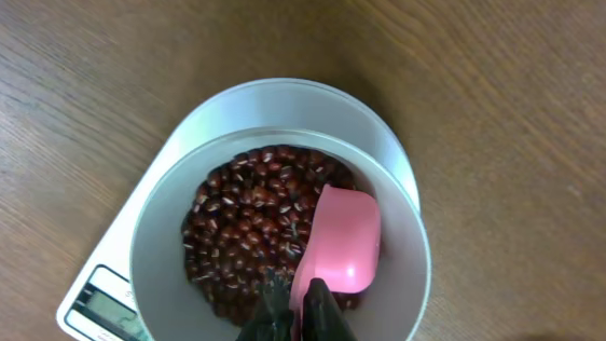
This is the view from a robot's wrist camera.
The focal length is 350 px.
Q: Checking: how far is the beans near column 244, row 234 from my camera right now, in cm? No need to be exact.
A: 17
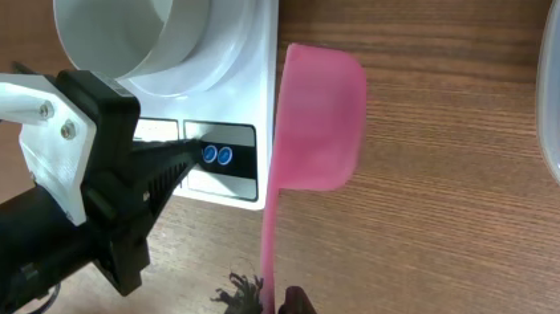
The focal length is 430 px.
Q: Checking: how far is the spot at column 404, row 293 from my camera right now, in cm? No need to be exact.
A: 27
